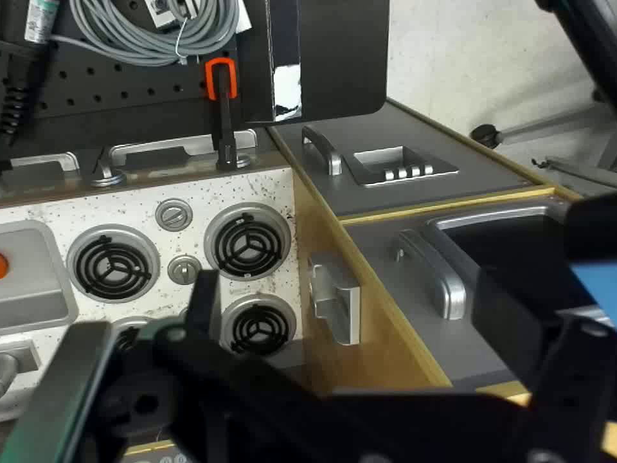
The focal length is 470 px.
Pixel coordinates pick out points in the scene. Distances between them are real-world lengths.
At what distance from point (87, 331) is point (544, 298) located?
1.263 feet

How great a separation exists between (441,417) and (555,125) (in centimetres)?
153.7

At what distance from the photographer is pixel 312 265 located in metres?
0.502

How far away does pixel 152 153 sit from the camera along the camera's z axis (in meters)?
0.741

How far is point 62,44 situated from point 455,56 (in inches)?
42.51

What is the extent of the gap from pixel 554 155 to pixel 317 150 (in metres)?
1.041

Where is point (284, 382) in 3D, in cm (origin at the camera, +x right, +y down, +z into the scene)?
(-0.5, 2.9, 8.9)

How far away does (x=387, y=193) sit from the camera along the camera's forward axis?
59.6cm

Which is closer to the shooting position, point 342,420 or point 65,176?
point 342,420

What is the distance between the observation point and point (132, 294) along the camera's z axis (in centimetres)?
70.9

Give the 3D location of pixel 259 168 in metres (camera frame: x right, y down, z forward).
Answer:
(-0.073, -0.092, 0.690)

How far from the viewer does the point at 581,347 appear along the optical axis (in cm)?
11.3

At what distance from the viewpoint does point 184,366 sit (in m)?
0.099

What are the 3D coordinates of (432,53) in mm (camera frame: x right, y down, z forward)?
(316, -459, 1245)

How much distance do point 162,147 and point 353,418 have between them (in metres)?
0.731

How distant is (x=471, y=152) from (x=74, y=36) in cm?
53.6

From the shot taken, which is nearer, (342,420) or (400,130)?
(342,420)

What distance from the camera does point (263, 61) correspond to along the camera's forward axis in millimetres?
464

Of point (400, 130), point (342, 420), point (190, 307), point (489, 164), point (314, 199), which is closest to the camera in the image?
point (342, 420)

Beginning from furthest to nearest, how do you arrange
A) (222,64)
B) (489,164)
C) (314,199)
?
(489,164) > (314,199) > (222,64)

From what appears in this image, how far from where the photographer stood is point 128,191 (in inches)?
25.34

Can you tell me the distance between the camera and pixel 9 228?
2.084 ft

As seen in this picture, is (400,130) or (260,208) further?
(400,130)
